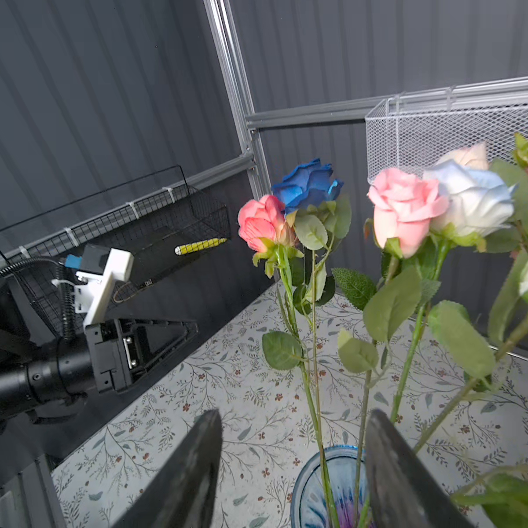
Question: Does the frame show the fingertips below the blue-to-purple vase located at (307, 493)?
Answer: Nope

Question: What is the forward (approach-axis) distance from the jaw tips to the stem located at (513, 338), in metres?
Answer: Approx. 0.075 metres

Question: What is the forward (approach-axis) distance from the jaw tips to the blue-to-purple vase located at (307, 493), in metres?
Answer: Approx. 0.096 metres

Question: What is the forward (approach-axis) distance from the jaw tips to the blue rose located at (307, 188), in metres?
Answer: Approx. 0.185 metres

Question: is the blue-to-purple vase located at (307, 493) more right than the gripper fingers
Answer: Yep

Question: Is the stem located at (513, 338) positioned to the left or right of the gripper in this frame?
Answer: Right

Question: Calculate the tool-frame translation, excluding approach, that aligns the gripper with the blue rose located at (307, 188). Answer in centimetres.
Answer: 1.5 centimetres to the right, 2.4 centimetres up

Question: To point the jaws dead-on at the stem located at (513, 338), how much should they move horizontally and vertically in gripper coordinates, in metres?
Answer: 0.133 metres to the right, 0.032 metres down

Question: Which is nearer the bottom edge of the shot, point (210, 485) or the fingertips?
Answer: Point (210, 485)

